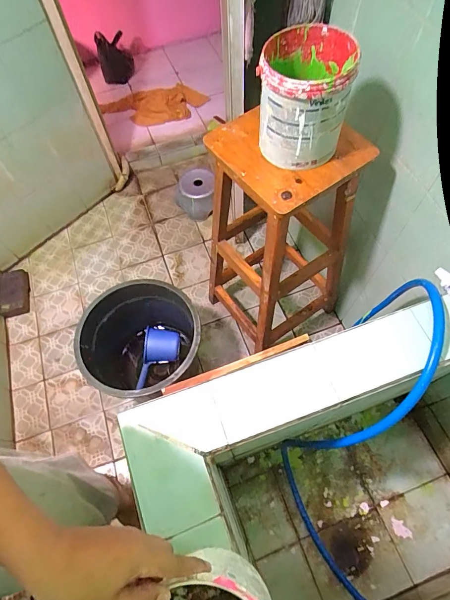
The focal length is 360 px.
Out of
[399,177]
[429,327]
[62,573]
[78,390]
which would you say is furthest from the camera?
[78,390]

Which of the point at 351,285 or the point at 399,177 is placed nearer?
the point at 399,177

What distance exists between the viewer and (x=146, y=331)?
4.696 ft

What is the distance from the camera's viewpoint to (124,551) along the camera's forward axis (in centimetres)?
32.8

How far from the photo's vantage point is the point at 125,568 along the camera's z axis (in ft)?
1.049

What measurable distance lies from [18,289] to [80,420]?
30.40 inches

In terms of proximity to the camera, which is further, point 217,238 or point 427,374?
point 217,238

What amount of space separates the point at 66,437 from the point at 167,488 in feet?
3.177

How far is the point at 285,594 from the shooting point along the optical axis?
3.330 feet

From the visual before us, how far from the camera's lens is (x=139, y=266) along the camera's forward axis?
1723 millimetres

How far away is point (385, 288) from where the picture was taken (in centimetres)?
121.6

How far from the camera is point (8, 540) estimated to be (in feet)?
0.969

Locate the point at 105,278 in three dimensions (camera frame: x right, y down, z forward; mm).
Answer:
(-576, -102, 1720)

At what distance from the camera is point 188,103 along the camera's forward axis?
233.2 cm

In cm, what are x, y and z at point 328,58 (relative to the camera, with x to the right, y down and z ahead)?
(22.0, -51.2, 75.4)

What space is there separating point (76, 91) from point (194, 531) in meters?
2.025

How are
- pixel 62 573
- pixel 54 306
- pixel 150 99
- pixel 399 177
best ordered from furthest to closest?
pixel 150 99 > pixel 54 306 > pixel 399 177 > pixel 62 573

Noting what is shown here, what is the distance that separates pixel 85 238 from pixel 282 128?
143.7 cm

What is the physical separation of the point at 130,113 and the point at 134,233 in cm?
107.2

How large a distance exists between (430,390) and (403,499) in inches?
14.67

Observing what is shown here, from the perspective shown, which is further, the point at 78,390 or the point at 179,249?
the point at 179,249

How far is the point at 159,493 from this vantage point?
1.834 feet

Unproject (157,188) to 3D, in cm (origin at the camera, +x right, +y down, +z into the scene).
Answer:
(-38.8, -64.3, 205.9)
